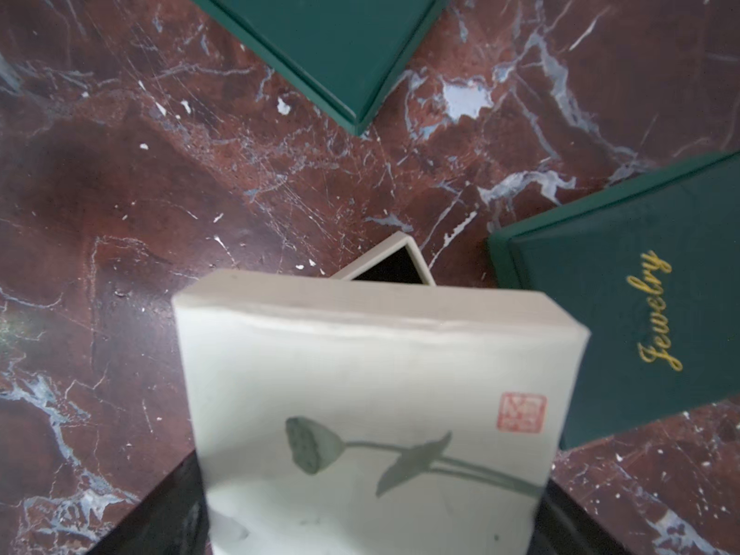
the spot at pixel column 327, row 433 camera distance ... 2.9 inches.
sensor-to-spot at pixel column 554, row 28 distance ... 5.3 inches.
real distance the spot at pixel column 661, row 19 to the spot at pixel column 634, row 303 ... 4.4 inches.
depth reading for the spot at pixel column 634, row 303 ... 4.6 inches.
distance from camera to the spot at pixel column 661, row 19 ... 5.3 inches.
spatial distance the spot at pixel column 316, row 149 to the spot at pixel column 279, row 19 ... 1.8 inches.
